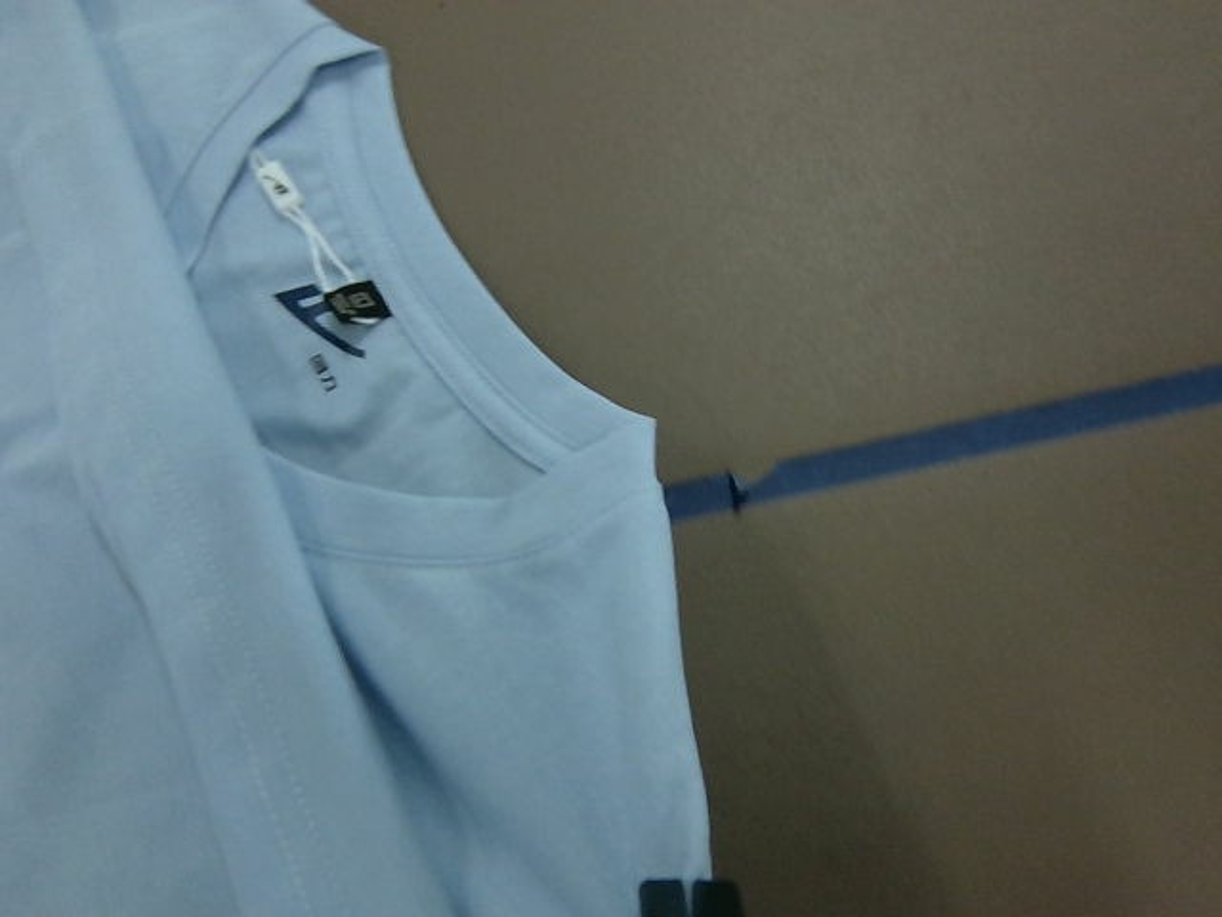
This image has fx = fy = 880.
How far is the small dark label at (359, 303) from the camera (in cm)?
24.6
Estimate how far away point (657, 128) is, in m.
0.261
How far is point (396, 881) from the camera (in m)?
0.190
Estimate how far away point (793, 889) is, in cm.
18.7
